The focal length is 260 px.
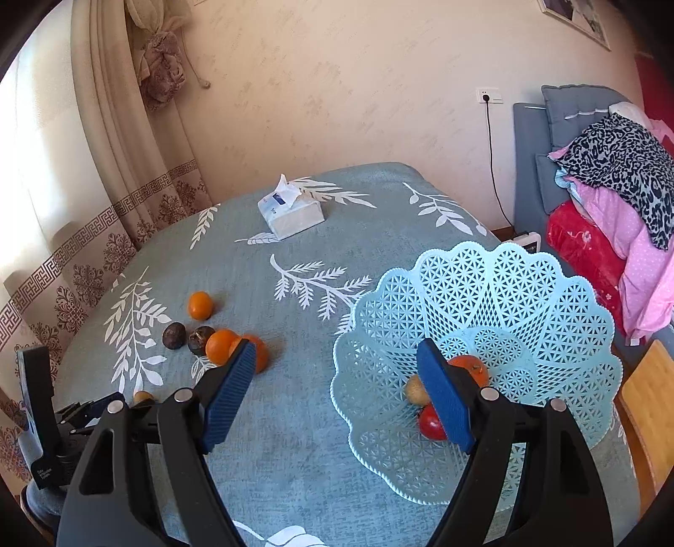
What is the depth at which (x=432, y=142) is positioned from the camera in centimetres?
110.9

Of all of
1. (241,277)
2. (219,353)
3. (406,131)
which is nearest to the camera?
(219,353)

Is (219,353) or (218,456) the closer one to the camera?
(218,456)

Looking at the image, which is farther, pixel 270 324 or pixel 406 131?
pixel 406 131

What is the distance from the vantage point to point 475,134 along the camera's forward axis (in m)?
1.073

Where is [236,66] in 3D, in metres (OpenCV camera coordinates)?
(-0.446, -0.955, 0.830)

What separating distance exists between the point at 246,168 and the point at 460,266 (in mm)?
1172

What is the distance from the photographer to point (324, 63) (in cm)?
87.0

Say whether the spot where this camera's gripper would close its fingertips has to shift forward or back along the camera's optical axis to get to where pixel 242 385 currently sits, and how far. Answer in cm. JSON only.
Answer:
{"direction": "back", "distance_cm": 3.3}

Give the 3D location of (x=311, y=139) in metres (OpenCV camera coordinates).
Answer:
(-0.106, -0.631, 1.083)

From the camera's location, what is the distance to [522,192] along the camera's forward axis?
117.0 cm

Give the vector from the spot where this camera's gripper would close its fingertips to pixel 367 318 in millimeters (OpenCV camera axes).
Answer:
(27, -1, 84)

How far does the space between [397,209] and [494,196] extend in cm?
125.4

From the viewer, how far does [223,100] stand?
92.2 centimetres

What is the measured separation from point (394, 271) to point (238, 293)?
0.758 ft

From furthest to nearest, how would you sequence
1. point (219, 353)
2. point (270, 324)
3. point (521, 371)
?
point (270, 324) > point (219, 353) > point (521, 371)

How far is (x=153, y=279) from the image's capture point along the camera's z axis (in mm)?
455

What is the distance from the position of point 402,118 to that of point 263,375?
1232 mm

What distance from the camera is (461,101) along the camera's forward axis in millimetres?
973

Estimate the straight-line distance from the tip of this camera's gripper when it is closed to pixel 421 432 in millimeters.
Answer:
98

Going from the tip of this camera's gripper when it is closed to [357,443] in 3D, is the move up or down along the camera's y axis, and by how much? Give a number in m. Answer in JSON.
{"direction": "down", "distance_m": 0.060}

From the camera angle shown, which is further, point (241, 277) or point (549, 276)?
point (241, 277)

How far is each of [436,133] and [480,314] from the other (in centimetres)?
120.2

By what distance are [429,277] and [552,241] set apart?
131.1 cm

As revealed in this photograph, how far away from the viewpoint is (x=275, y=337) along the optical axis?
27.4cm

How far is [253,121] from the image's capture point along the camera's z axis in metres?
1.004

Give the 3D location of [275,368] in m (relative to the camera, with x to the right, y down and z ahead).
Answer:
(-0.058, 0.091, 0.241)
